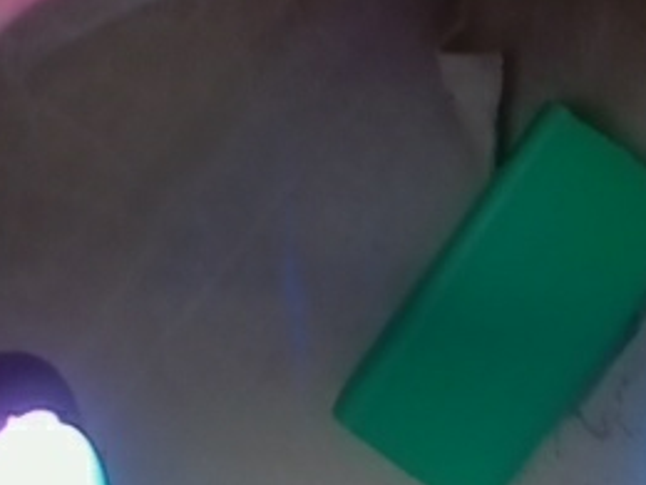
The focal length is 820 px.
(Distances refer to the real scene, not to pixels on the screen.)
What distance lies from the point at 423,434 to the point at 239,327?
39 mm

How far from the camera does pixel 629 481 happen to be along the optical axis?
14.3 centimetres

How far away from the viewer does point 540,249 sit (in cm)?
12.6

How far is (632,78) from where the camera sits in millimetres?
140

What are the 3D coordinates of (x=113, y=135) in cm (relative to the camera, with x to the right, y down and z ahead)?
(-3.6, -1.8, 14.0)

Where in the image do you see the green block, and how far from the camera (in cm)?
[520, 304], 12.7 cm

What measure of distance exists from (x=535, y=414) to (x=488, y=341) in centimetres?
1.3

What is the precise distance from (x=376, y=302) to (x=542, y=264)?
3.3 centimetres

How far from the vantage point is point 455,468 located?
13.0 cm

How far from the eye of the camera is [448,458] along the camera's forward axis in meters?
0.130

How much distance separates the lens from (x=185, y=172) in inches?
5.75

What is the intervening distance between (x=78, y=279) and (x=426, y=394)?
0.062m

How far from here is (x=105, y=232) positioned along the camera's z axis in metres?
0.144

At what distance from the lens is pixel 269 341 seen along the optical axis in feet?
0.490

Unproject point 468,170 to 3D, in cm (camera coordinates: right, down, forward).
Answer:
(2.5, -1.2, 14.3)
